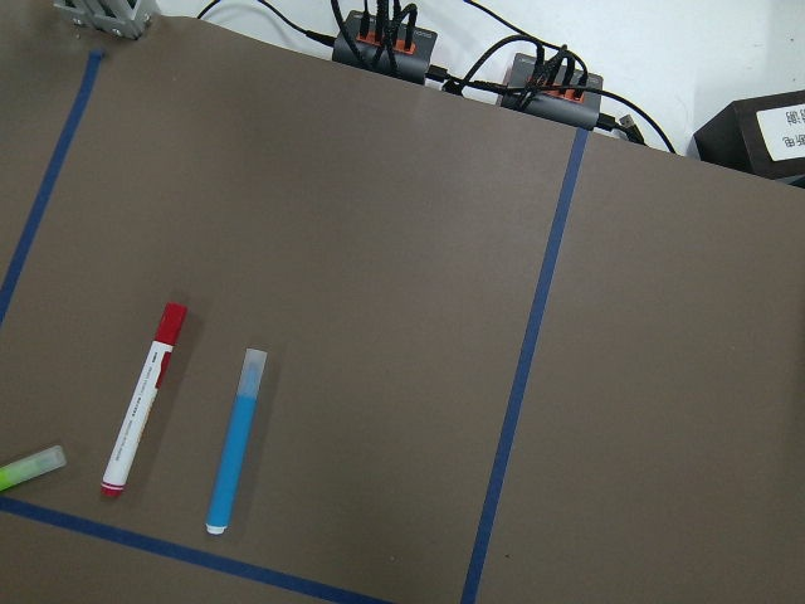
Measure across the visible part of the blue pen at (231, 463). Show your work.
Actual size ≈ 13.3 cm
Opposite edges: (215, 533), (258, 349)
Size in the image = sqrt((258 - 215)^2 + (533 - 349)^2) = 189 px
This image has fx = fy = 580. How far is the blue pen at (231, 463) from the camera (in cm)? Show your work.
Distance = focal length * actual size / size in the image = 580 * 13.3 / 189 = 40.8 cm
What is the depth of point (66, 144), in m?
0.463
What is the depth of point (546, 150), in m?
0.483
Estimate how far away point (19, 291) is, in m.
0.443
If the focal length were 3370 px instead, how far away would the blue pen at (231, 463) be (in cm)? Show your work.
Distance = focal length * actual size / size in the image = 3370 * 13.3 / 189 = 237.1 cm
